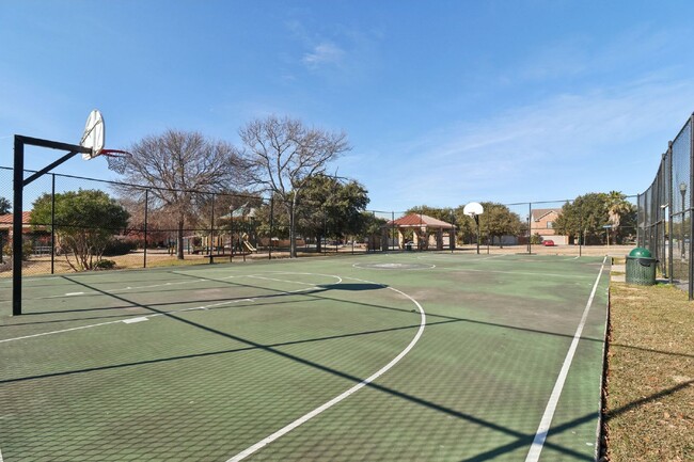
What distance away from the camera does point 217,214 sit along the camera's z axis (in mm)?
32875

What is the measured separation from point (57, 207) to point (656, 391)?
23161mm

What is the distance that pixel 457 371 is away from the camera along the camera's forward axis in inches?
184

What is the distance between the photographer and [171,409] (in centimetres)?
366

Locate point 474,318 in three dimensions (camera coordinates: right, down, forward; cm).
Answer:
(256, 176, 765)

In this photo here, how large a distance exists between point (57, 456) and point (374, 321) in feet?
17.3

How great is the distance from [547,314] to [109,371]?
7954 mm

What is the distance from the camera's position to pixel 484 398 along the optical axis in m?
3.91

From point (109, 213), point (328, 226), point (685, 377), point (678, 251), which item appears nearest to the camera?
point (685, 377)

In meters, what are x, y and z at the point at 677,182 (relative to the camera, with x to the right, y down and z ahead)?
(9.72, -1.41, 11.20)

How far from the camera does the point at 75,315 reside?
26.4ft

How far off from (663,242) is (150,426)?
57.7 ft

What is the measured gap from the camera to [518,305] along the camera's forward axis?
905 centimetres

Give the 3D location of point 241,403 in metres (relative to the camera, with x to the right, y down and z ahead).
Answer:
(-1.05, 1.72, 3.79)

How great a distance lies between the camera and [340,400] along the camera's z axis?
385 centimetres

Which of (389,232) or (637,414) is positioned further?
(389,232)

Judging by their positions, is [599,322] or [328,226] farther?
[328,226]

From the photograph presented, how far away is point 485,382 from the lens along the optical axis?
4.34 metres

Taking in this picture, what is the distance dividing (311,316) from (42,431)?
5035 millimetres

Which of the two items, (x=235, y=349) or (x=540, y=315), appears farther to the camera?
(x=540, y=315)

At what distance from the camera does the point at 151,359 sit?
5.17 meters

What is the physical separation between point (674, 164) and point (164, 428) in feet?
48.6

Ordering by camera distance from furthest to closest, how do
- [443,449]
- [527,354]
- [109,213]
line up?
[109,213], [527,354], [443,449]
